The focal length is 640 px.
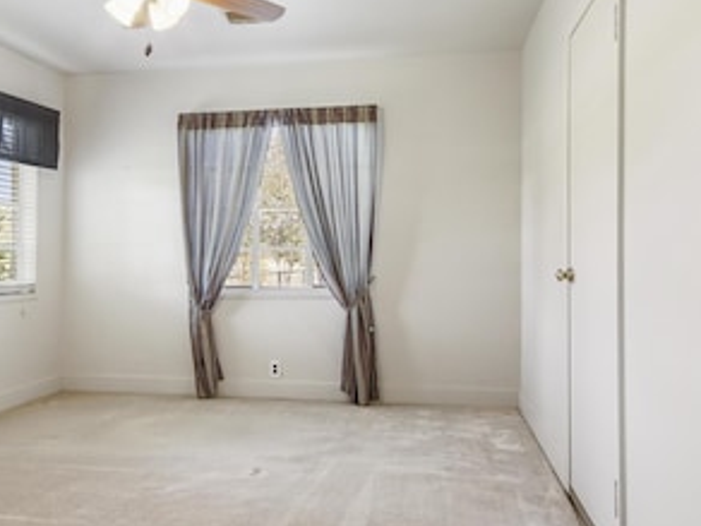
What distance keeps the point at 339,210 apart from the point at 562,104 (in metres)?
1.93

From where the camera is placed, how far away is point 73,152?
195 inches

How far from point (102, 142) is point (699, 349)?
4.51 m

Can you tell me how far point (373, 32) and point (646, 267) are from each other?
2.73 m

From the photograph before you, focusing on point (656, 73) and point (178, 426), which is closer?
point (656, 73)

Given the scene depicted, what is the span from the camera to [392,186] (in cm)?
471

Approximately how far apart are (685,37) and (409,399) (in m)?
3.50

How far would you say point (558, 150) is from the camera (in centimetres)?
324

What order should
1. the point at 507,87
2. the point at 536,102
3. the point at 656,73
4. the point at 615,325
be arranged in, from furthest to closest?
1. the point at 507,87
2. the point at 536,102
3. the point at 615,325
4. the point at 656,73

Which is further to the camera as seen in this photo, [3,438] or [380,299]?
[380,299]

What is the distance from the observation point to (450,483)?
3111 millimetres

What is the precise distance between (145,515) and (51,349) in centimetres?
264

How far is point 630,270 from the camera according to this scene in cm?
208

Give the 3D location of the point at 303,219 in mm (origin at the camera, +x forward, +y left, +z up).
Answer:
(4691, 356, 325)

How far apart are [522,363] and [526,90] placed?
1.85 m

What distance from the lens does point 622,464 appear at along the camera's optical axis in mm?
2172

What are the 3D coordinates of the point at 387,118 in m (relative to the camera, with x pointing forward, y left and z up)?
(4.70, -0.26, 1.07)

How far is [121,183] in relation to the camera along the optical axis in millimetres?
4923

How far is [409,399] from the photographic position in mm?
4738

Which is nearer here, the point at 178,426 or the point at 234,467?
the point at 234,467

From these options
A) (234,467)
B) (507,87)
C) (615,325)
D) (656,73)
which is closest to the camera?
(656,73)

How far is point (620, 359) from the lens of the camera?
7.19 feet

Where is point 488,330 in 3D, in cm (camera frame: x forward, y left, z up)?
(467, -96, -47)
